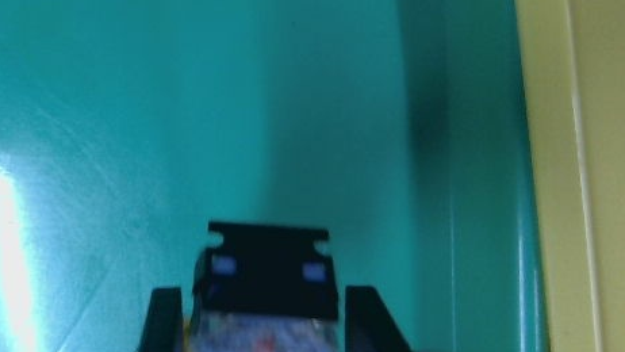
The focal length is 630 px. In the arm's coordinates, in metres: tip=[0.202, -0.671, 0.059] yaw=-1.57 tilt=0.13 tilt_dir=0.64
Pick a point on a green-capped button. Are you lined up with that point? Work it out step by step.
Green-capped button: at (261, 328)
Spot straight below the gripper: (264, 328)
Gap right in the image ≈ -0.001 m
Gap up in the image ≈ 0.010 m
Image right, in the arm's axes = (cos(yaw), sin(yaw)) = (cos(-1.57), sin(-1.57)) = (0.001, -1.000)
Image up, in the arm's axes = (-sin(yaw), cos(yaw)) = (1.000, 0.001)
Move = gap right × image right + gap up × image up = -0.001 × (0.001, -1.000) + 0.010 × (1.000, 0.001) = (0.010, 0.001) m
Goal = tip + move = (0.202, -0.671) + (0.010, 0.001) = (0.212, -0.670) m
Distance to move = √(0.010² + 0.001²) = 0.010 m
Lined up (within 0.02 m)? 0.010 < 0.02, so yes
